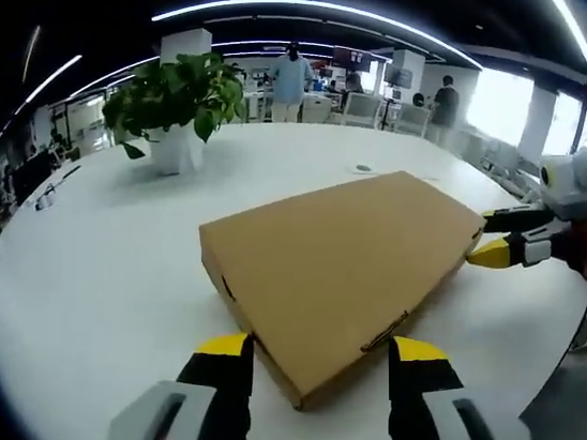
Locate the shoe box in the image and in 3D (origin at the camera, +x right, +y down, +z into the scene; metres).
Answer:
[339,266], at (0.030, 0.030, 0.143)

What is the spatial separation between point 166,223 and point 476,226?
17.96 inches

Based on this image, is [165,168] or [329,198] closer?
[329,198]

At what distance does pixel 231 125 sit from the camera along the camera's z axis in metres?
0.945

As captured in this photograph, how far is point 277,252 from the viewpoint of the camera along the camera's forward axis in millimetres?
150

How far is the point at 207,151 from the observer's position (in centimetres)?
64.1

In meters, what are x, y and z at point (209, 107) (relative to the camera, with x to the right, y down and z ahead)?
(-0.193, -0.250, 0.435)

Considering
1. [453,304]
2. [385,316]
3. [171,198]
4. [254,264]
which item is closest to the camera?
[385,316]

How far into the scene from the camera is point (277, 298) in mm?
121

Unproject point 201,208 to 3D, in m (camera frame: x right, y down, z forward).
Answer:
(-0.165, -0.022, 0.382)

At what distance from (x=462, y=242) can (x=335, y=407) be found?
0.638ft

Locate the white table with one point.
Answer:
[98, 266]

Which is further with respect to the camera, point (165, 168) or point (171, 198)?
point (165, 168)

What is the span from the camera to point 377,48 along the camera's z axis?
14.916ft

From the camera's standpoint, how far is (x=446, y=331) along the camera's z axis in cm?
19.0

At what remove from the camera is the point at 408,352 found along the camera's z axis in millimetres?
80

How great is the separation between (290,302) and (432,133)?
11.781 feet

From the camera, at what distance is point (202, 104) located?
0.421 meters

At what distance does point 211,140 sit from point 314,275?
29.64 inches
